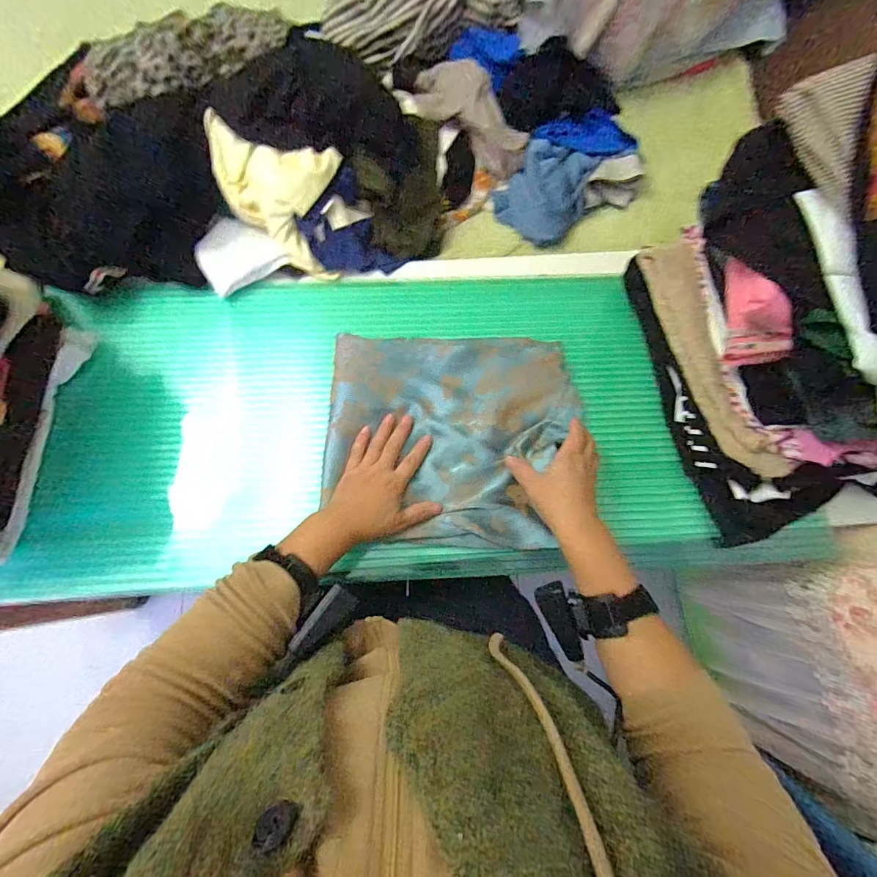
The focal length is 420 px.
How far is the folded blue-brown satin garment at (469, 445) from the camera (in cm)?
51.4
